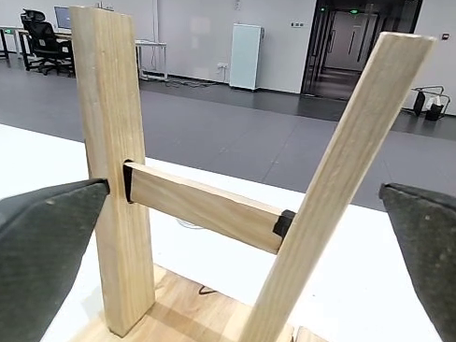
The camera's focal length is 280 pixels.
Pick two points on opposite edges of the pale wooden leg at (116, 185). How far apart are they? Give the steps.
True size ≈ 20.7 cm
Edge pixels: (100, 10), (130, 328)
Size in the image = √((130 − 100)² + (328 − 10)²) = 319 px
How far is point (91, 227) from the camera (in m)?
0.085
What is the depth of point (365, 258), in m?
0.338
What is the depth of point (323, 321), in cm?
25.4
